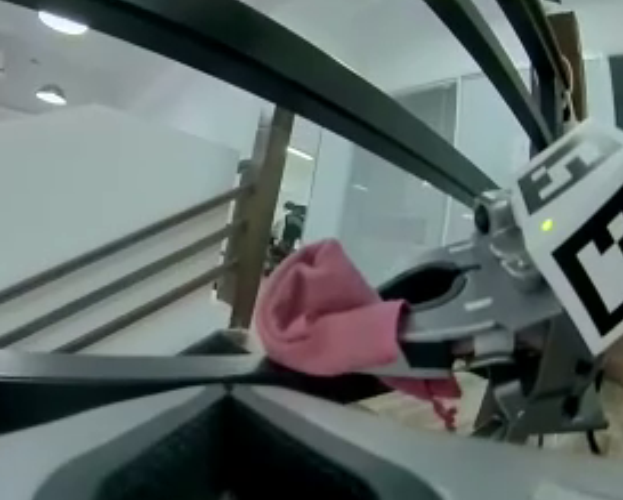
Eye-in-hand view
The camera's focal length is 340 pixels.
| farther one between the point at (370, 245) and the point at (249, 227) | the point at (370, 245) |
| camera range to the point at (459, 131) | 9.5 ft |
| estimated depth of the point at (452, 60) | 9.6 ft |
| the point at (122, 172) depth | 4.3 ft |
